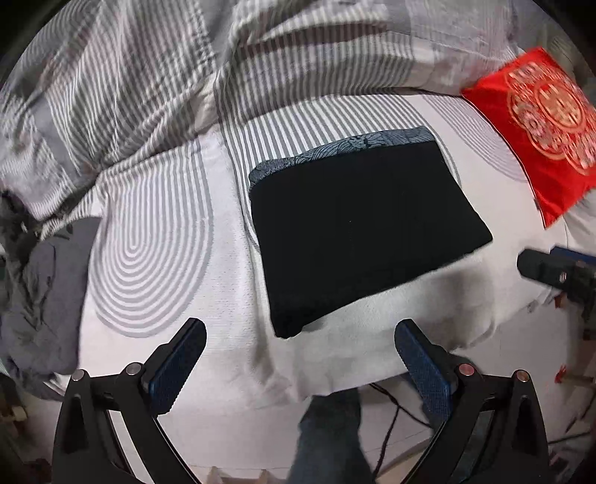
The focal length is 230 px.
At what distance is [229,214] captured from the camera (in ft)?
1.13

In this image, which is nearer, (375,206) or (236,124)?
(375,206)

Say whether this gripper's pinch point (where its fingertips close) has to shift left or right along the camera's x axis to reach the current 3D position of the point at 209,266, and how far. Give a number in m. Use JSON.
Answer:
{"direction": "left", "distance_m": 0.132}

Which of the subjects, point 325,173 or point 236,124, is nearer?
point 325,173

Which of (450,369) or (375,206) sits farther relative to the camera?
(375,206)

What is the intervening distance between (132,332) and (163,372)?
32.6 cm

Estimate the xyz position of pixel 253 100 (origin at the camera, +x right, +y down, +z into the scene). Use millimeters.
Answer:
(-89, -291, 365)

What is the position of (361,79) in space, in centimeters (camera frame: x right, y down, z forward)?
(12.7, -35.9, 36.4)

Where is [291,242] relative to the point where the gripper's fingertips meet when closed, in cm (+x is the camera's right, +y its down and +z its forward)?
(-0.8, -4.5, 10.3)

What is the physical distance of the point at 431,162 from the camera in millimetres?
251

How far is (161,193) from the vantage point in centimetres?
36.0

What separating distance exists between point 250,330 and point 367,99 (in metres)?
0.48

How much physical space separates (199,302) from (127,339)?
162mm

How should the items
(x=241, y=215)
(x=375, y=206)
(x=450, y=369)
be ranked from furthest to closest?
(x=241, y=215)
(x=375, y=206)
(x=450, y=369)

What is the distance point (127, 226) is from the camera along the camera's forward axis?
341 mm

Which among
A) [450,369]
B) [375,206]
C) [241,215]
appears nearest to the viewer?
[450,369]

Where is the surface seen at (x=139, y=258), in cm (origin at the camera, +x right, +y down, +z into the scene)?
(-27.2, 1.0, 32.2)

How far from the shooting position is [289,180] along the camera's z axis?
258 millimetres

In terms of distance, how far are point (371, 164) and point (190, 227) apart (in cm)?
28.4

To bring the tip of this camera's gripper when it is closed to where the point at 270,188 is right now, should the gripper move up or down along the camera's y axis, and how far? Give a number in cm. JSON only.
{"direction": "up", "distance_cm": 11.0}

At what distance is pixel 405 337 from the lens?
0.312ft

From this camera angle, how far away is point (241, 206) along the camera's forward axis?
349 mm

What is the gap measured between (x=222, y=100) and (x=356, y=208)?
32.9 centimetres

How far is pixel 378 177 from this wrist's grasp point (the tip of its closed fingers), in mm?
193

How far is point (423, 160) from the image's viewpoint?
25.2 centimetres

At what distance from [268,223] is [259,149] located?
0.678 feet

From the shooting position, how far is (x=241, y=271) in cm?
31.3
